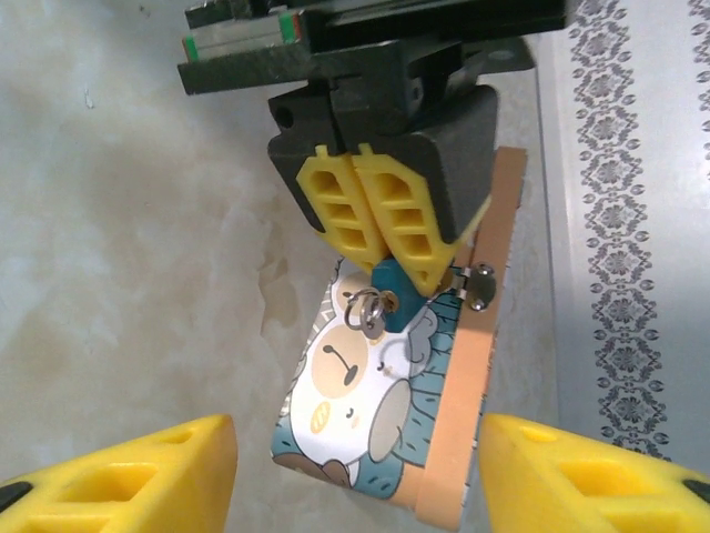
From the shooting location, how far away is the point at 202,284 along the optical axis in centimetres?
21.5

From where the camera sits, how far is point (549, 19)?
99mm

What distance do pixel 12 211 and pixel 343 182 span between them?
0.13m

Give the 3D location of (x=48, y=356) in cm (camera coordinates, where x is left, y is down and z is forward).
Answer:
(11.8, 3.3, 16.6)

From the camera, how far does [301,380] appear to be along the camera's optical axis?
17.2cm

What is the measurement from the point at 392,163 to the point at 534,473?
7.7 centimetres

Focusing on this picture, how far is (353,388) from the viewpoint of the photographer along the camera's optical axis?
165mm

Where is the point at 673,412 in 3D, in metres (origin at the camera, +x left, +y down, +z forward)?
(-0.367, 0.163, 0.497)

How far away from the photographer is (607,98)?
574 mm

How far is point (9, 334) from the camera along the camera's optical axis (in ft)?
0.52

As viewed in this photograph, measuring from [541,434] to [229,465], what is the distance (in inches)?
2.42

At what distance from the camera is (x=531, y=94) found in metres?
0.58

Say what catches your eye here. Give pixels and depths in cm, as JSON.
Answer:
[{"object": "bear-print box", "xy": [334, 383], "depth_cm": 16.8}, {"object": "blue padlock", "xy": [396, 291], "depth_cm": 14.8}]

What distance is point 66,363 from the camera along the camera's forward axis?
170 mm

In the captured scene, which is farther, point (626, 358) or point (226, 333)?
point (626, 358)

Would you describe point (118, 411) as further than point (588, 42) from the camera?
No

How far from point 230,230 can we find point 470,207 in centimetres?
14.1
